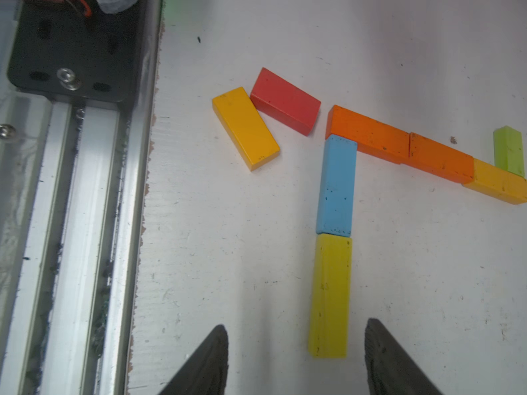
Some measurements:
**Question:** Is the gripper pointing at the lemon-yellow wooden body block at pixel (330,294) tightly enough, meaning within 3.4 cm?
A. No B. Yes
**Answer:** A

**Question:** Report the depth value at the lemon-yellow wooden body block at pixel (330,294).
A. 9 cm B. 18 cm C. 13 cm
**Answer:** B

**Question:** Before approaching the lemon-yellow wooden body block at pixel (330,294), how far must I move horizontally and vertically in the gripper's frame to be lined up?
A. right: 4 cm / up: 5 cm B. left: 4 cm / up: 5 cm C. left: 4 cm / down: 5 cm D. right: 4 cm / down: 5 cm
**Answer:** D

